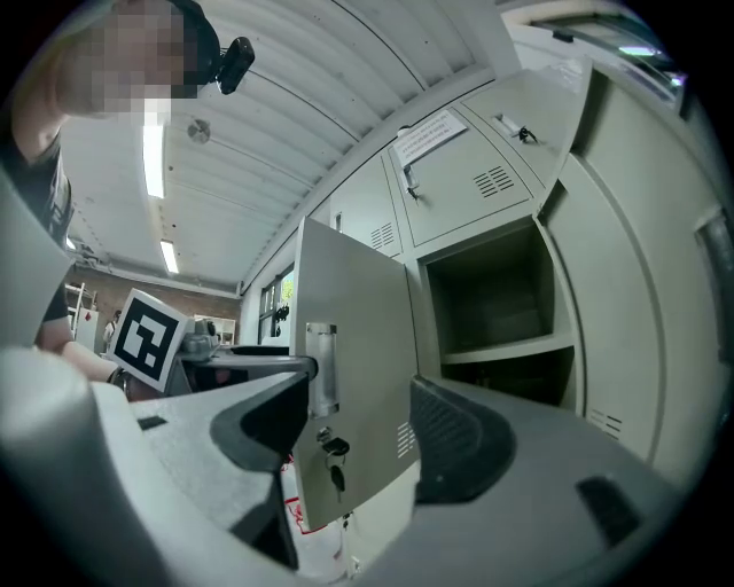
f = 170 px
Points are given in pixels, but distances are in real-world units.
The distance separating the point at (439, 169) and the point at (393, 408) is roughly 52.8 centimeters.
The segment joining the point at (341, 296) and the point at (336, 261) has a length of 5.1 centimeters.
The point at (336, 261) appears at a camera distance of 24.4 centimeters.
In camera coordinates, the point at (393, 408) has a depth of 24.7 centimeters.
